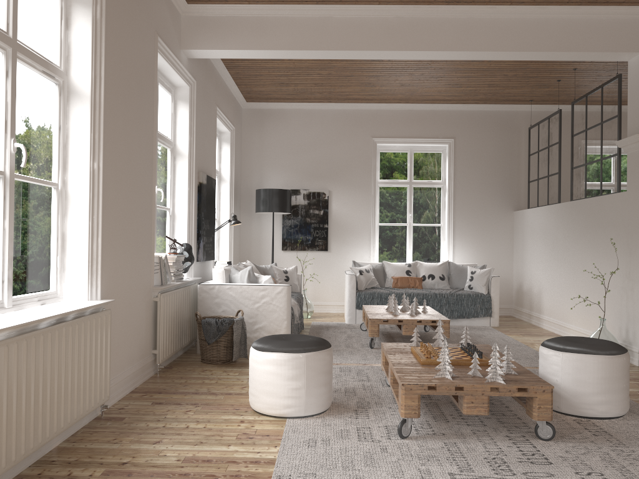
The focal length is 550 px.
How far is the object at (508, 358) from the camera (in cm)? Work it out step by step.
Endpoints: (505, 345), (513, 374)
Actual size ~ 16.9 cm
Size in the image = sqrt((513 - 505)**2 + (374 - 345)**2) = 30 px
Depth = focal length * actual size / size in the image = 550 * 16.9 / 30 = 309.8 cm
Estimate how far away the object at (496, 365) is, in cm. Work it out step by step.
Endpoints: (495, 343), (501, 383)
Actual size ~ 21.4 cm
Size in the image = sqrt((501 - 495)**2 + (383 - 343)**2) = 40 px
Depth = focal length * actual size / size in the image = 550 * 21.4 / 40 = 294.2 cm
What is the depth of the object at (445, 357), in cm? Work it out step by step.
Endpoints: (443, 346), (443, 368)
Actual size ~ 12.6 cm
Size in the image = 368 - 346 = 22 px
Depth = focal length * actual size / size in the image = 550 * 12.6 / 22 = 315.0 cm
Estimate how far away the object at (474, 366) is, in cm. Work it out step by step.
Endpoints: (475, 351), (481, 377)
Actual size ~ 14.6 cm
Size in the image = sqrt((481 - 475)**2 + (377 - 351)**2) = 27 px
Depth = focal length * actual size / size in the image = 550 * 14.6 / 27 = 297.4 cm
